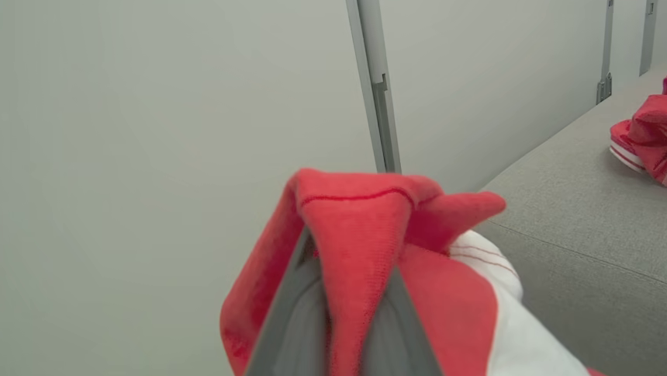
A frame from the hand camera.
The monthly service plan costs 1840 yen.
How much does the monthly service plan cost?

1840 yen

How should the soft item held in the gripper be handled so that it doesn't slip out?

Keep a firm pinch on the folded fabric and move it slowly.

Distance from camera: which is greater, point (120, 61) or the seat seen at (630, 240)?

point (120, 61)

quick q: point (477, 150) under 2000 mm from the cam?

yes

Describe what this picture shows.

A gripper holds a piece of red and white cloth in front of a pale panel, with a fabric-covered surface and another bunched-up cloth item to the right.

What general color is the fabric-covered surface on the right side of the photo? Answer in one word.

Gray

